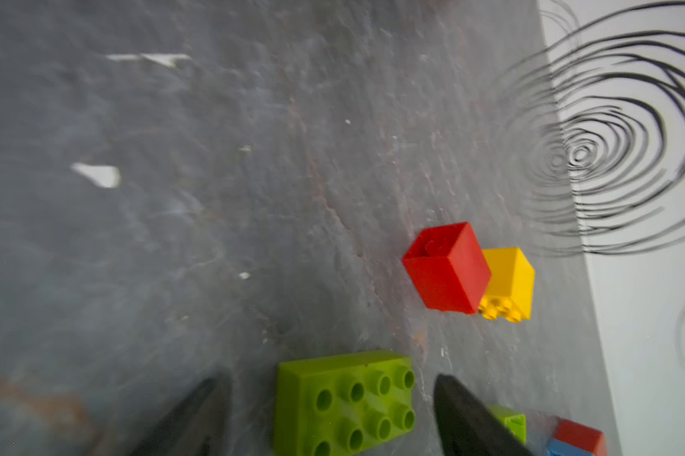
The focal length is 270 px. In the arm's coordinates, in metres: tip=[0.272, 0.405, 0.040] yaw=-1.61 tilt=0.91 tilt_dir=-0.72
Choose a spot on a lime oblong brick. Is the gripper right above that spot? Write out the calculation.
Lime oblong brick: pixel (344, 411)
Going straight down, the gripper lands at: (316, 384)
Gap right in the image ≈ 0.014 m
Gap up in the image ≈ -0.011 m
Image right, in the arm's axes = (cos(yaw), sin(yaw)) = (cos(-1.61), sin(-1.61)) = (-0.039, -0.999)
Image up, in the arm's axes = (-sin(yaw), cos(yaw)) = (0.999, -0.039)
Move = gap right · image right + gap up · image up = 0.014 · (-0.039, -0.999) + (-0.011) · (0.999, -0.039) = (-0.012, -0.014) m
Goal = tip + move = (0.272, 0.405) + (-0.012, -0.014) = (0.260, 0.391) m
Distance to move = √((-0.012)² + (-0.014)²) = 0.018 m
Lined up (within 0.02 m)? 0.018 < 0.02, so yes
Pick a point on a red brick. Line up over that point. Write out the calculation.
Red brick: pixel (447, 268)
Going straight down, the gripper lands at: (316, 384)
Gap right in the image ≈ 0.076 m
Gap up in the image ≈ 0.045 m
Image right, in the arm's axes = (cos(yaw), sin(yaw)) = (cos(-1.61), sin(-1.61)) = (-0.039, -0.999)
Image up, in the arm's axes = (-sin(yaw), cos(yaw)) = (0.999, -0.039)
Move = gap right · image right + gap up · image up = 0.076 · (-0.039, -0.999) + 0.045 · (0.999, -0.039) = (0.042, -0.078) m
Goal = tip + move = (0.272, 0.405) + (0.042, -0.078) = (0.314, 0.327) m
Distance to move = √(0.042² + (-0.078)²) = 0.089 m
Lined up before the move (within 0.02 m)? 0.089 ≥ 0.02, so no
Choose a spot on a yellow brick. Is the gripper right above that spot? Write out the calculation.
Yellow brick: pixel (509, 285)
Going straight down, the gripper lands at: (316, 384)
Gap right in the image ≈ 0.152 m
Gap up in the image ≈ 0.038 m
Image right, in the arm's axes = (cos(yaw), sin(yaw)) = (cos(-1.61), sin(-1.61)) = (-0.039, -0.999)
Image up, in the arm's axes = (-sin(yaw), cos(yaw)) = (0.999, -0.039)
Move = gap right · image right + gap up · image up = 0.152 · (-0.039, -0.999) + 0.038 · (0.999, -0.039) = (0.032, -0.153) m
Goal = tip + move = (0.272, 0.405) + (0.032, -0.153) = (0.304, 0.252) m
Distance to move = √(0.032² + (-0.153)²) = 0.156 m
Lined up (within 0.02 m)? 0.156 ≥ 0.02, so no
